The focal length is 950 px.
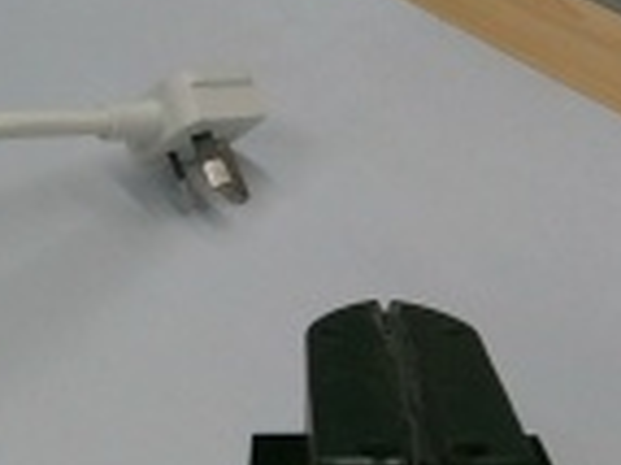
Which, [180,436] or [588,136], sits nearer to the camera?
[180,436]

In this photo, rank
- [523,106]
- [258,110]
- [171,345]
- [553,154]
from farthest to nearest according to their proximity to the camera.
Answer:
1. [523,106]
2. [553,154]
3. [258,110]
4. [171,345]

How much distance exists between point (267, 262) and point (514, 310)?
7.2cm

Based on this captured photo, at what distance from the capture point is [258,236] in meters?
0.286

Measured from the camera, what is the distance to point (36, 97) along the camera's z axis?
1.113 ft

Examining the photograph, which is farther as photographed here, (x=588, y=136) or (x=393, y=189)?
(x=588, y=136)

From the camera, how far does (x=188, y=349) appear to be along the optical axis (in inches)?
9.88

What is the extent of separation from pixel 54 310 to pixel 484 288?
121mm

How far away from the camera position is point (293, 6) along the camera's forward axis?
0.393m

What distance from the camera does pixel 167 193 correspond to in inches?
11.84

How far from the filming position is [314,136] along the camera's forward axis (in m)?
0.325

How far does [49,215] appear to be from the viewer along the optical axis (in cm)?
29.1

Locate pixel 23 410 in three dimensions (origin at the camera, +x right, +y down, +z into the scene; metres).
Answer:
(-0.072, 0.045, 0.234)

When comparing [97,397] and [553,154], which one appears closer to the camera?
[97,397]

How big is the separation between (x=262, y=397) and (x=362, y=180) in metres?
0.095

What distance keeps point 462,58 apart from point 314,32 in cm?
5.8

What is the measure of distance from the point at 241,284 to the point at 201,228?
28 mm

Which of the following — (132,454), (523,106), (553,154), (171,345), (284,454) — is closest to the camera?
(284,454)

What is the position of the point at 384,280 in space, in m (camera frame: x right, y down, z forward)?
(0.021, 0.014, 0.272)

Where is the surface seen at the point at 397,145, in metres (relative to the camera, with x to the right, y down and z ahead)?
(0.029, -0.029, 0.322)

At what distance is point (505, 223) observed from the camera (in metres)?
0.293

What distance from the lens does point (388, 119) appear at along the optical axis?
0.333 meters

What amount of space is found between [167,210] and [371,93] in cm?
9.4
